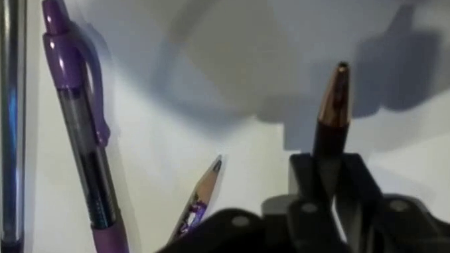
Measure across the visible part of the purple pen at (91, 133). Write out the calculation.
True span ≈ 1.4 cm
Edges: (69, 140), (108, 129)
Apparent span = √((108 - 69)² + (140 - 129)²) = 41 px
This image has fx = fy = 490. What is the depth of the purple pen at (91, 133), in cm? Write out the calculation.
Depth = focal length · true span / apparent span = 490 · 1.4 / 41 = 16.7 cm
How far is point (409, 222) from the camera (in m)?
0.120
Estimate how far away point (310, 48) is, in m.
0.176
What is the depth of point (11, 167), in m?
0.182
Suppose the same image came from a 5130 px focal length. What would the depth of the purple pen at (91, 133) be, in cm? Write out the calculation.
Depth = focal length · true span / apparent span = 5130 · 1.4 / 41 = 175.2 cm
